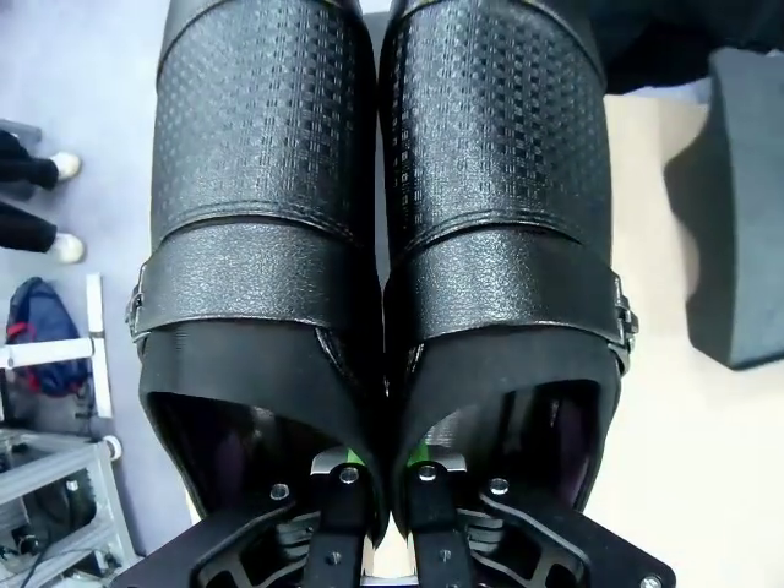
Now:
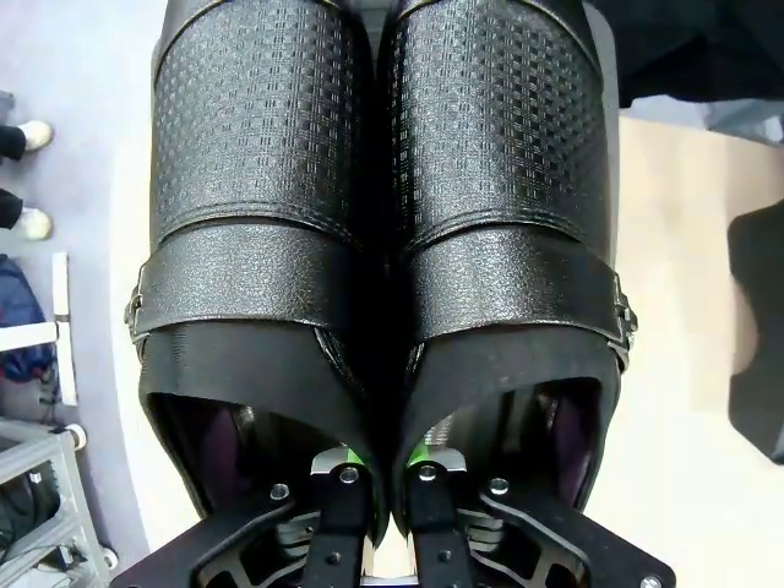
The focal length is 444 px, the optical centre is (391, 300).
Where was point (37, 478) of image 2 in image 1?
[73, 486]
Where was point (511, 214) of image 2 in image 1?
moved
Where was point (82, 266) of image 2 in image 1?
[115, 285]
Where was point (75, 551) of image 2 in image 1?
[110, 558]
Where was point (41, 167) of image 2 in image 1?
[72, 195]
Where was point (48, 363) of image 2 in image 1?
[84, 378]
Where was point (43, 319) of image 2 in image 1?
[78, 335]
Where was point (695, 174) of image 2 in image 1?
[629, 133]
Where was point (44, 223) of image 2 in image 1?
[77, 247]
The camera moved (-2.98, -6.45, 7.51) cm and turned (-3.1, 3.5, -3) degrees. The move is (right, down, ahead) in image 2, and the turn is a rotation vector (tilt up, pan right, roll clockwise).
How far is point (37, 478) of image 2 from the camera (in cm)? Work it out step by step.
In image 1: (73, 486)
Lens distortion: too large to triangulate
Depth by eye ≈ 98.7 cm
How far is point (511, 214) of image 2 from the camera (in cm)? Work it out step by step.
In image 1: it moved, so can't triangulate
Depth by eye ≈ 11.2 cm
